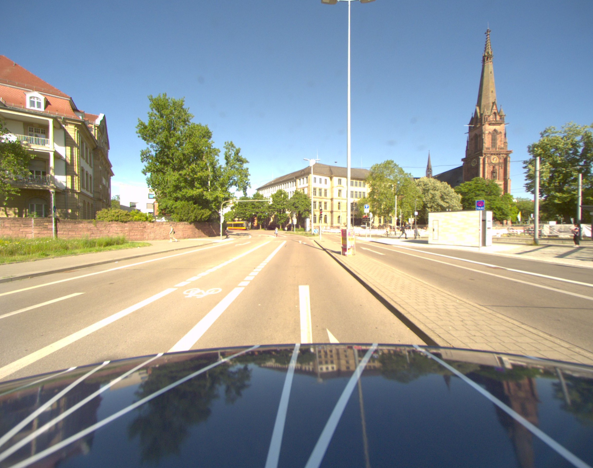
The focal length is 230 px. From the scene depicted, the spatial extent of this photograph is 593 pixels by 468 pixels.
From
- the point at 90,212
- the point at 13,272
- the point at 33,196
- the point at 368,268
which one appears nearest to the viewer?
the point at 368,268

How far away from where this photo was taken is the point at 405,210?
60373mm

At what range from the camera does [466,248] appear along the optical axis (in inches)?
678

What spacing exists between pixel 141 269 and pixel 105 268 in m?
2.11

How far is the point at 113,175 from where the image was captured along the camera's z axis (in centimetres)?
6164

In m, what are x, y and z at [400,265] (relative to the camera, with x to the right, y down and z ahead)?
(4.42, 1.32, 9.68)

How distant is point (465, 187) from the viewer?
79086mm

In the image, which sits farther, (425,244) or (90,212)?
(90,212)

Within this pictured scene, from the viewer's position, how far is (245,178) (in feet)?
114

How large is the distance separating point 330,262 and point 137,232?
24.1 meters

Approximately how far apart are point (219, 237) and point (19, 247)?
2282 cm

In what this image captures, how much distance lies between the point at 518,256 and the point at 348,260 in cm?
1014

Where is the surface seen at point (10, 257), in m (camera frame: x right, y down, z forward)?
(-13.84, 1.15, 11.22)

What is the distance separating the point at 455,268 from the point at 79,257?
1862 cm

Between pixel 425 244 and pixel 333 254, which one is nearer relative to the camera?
pixel 333 254

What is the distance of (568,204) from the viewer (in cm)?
4037

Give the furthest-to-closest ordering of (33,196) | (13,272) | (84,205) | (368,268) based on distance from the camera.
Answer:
1. (84,205)
2. (33,196)
3. (13,272)
4. (368,268)

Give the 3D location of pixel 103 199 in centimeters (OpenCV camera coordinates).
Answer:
(-3647, -654, 4337)

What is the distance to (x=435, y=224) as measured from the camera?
19513 millimetres

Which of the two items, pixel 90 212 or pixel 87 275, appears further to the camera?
pixel 90 212

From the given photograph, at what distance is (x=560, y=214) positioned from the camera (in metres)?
41.5

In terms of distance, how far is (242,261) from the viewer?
464 inches

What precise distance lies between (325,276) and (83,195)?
39.9 metres
